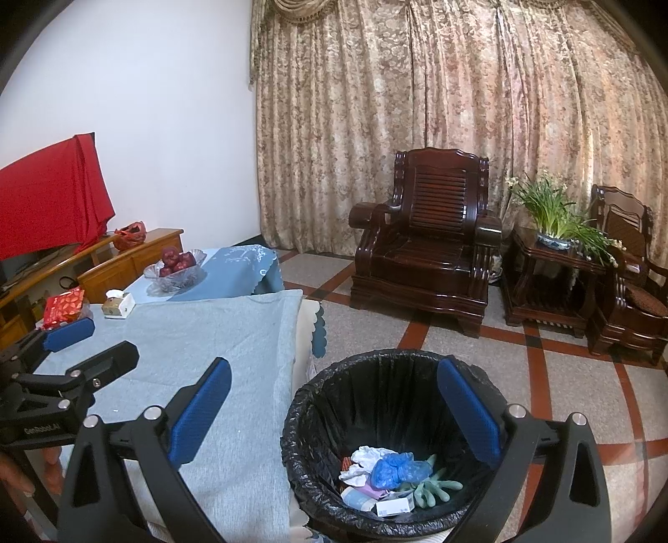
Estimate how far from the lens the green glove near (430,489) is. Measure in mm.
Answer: 332
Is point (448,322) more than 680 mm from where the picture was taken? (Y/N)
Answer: Y
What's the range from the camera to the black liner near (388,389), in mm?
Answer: 459
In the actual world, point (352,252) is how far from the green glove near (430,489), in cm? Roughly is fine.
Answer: 221
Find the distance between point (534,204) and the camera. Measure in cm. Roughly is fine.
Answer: 114
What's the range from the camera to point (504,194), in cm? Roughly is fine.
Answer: 147
